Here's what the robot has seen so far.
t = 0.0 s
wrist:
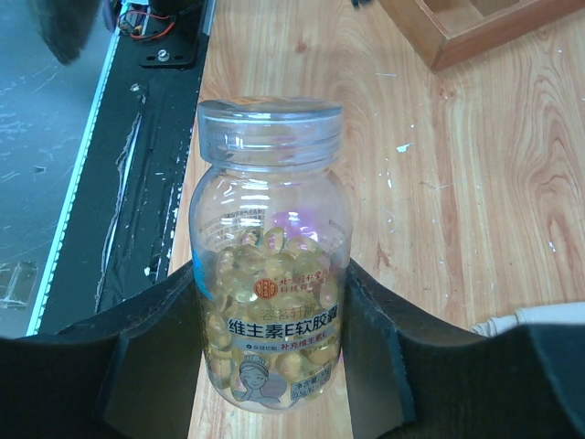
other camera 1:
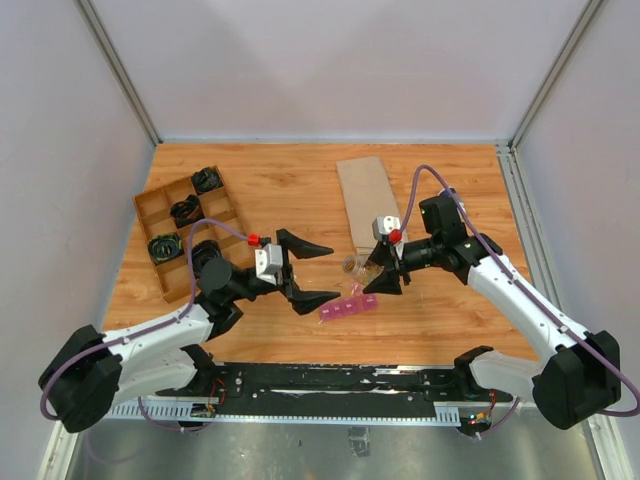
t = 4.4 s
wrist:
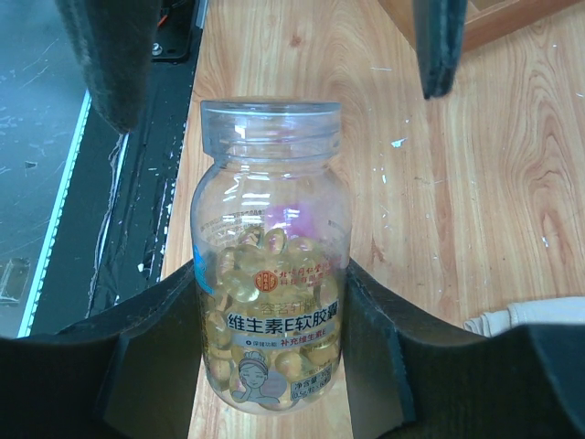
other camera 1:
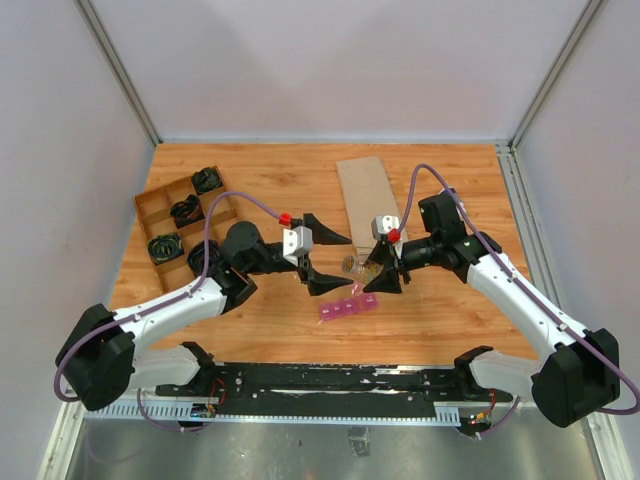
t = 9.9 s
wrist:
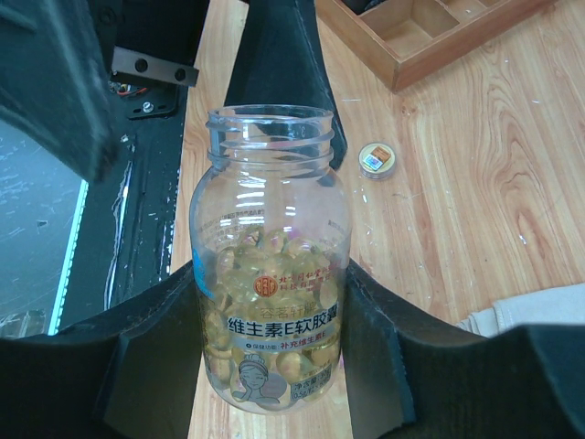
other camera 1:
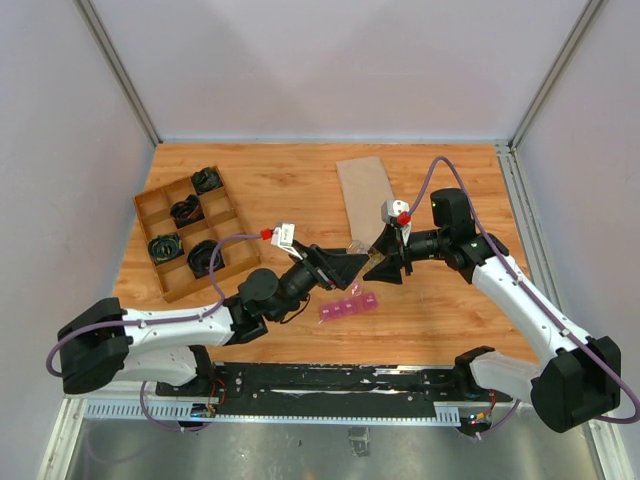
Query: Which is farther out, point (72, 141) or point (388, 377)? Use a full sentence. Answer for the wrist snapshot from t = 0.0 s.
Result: As for point (72, 141) and point (388, 377), the farther away is point (72, 141).
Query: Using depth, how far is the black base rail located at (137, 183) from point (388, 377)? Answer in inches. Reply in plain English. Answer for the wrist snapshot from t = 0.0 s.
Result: Straight-line distance, the black base rail located at (137, 183) to point (388, 377): 14.3 inches.
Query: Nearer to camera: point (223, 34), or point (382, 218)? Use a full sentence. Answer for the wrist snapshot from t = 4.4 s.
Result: Looking at point (223, 34) and point (382, 218), what sits nearer the lens is point (382, 218).
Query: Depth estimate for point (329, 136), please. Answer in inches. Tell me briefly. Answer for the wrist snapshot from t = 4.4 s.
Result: Point (329, 136) has a depth from the camera of 3.6 inches.
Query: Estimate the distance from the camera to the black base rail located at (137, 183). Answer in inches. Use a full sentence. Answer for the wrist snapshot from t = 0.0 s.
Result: The black base rail located at (137, 183) is at a depth of 14.8 inches.
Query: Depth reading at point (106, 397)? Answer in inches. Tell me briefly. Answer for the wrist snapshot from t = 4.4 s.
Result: Point (106, 397) appears at a camera distance of 2.4 inches.
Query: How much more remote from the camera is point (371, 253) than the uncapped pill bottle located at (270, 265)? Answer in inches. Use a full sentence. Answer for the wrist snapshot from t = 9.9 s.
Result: The additional distance from the camera to point (371, 253), beyond the uncapped pill bottle located at (270, 265), is 10.2 inches.
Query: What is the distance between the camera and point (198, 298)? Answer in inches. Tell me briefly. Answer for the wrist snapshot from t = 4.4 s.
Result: Point (198, 298) is at a depth of 4.6 inches.
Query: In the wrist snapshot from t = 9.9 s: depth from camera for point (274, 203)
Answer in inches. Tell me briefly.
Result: Point (274, 203) appears at a camera distance of 3.5 inches.
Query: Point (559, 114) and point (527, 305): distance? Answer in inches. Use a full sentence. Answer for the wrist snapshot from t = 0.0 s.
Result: The vector from point (559, 114) to point (527, 305) has a length of 7.9 inches.
